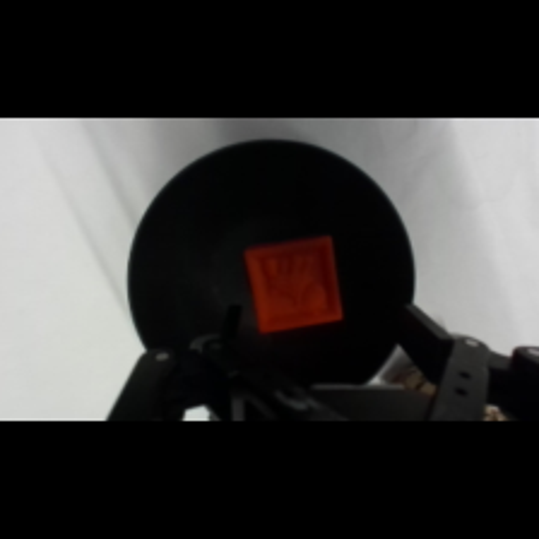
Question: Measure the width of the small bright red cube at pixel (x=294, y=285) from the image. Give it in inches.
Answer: 2.2 in

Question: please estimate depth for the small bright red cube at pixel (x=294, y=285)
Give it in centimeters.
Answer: 19.1 cm

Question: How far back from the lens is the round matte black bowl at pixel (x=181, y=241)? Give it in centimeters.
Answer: 21.1 cm

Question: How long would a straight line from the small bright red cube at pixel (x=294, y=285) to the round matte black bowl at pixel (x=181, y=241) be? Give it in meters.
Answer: 0.088 m

